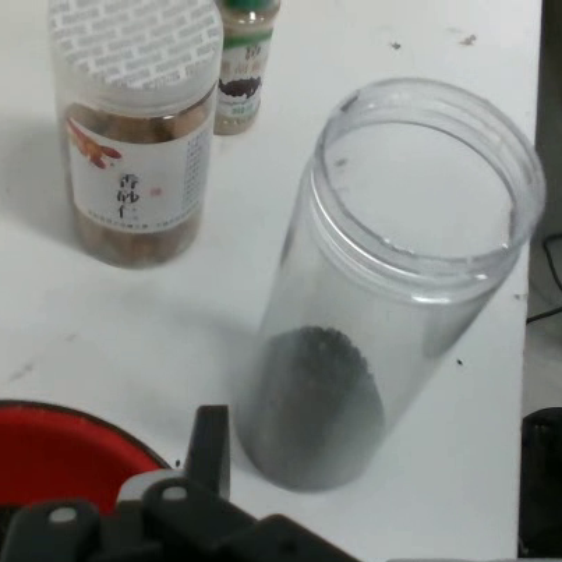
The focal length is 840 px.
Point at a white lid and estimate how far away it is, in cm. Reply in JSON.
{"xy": [135, 55], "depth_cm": 30.3}
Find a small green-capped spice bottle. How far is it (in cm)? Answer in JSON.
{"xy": [254, 34], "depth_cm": 39.0}
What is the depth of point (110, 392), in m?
0.367
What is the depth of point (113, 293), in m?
0.390
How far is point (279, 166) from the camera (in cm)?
44.0
